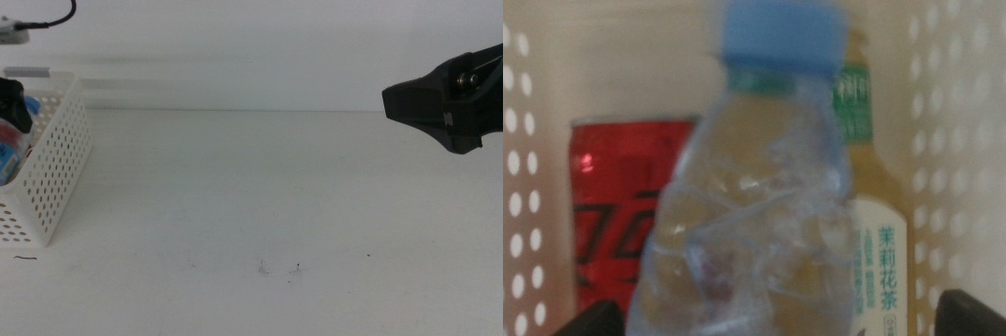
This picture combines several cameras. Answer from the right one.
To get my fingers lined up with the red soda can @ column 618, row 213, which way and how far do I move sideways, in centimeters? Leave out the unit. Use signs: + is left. 6.0
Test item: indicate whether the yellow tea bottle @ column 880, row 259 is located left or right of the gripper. right
